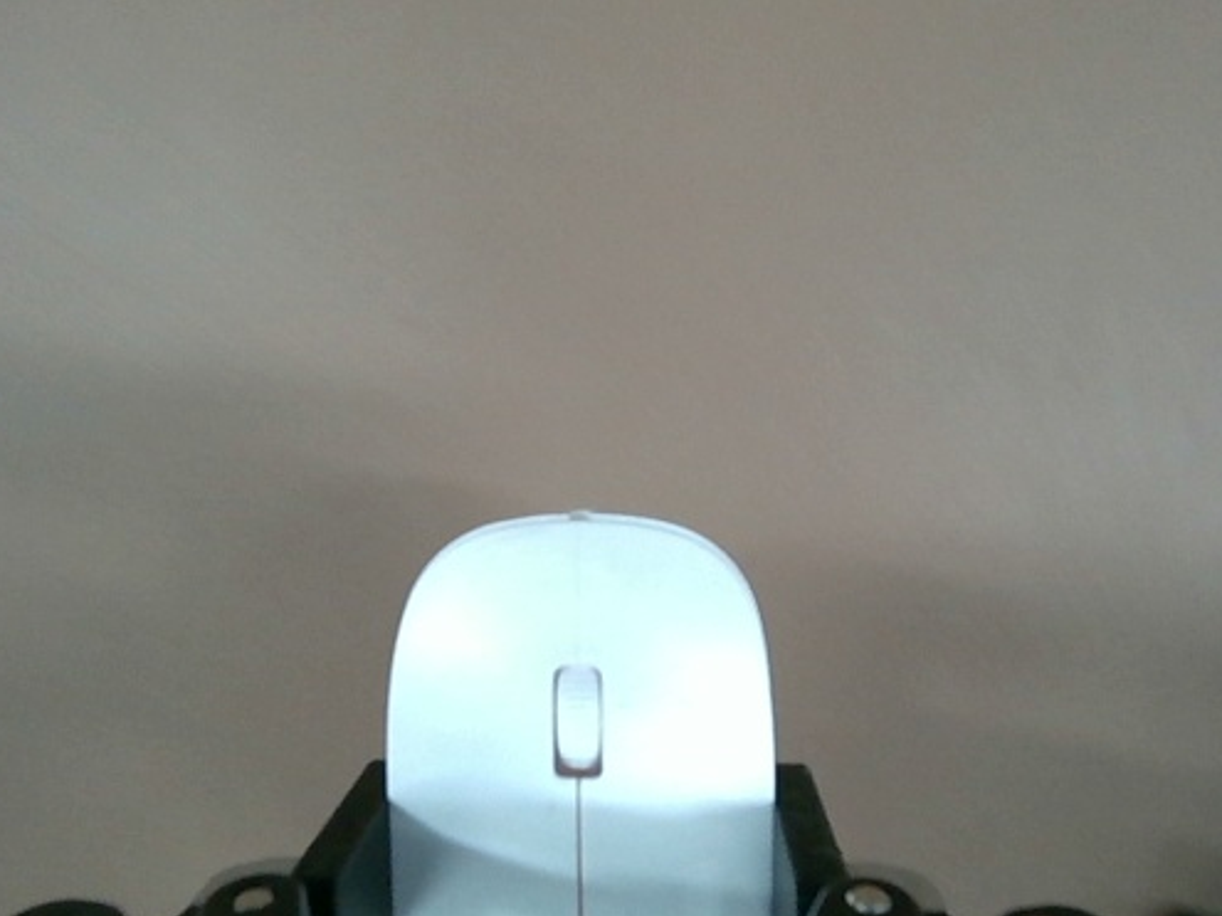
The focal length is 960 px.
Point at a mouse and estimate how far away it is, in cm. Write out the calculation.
Pixel: (581, 732)
Edge pixels: (388, 787), (773, 787)
Size in pixels = 773 - 388 = 385 px
Actual size: about 5.6 cm
Depth = focal length * actual size / size in pixels = 960 * 5.6 / 385 = 14.0 cm
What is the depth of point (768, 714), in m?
0.141
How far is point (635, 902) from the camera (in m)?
0.140
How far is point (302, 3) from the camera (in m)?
0.249
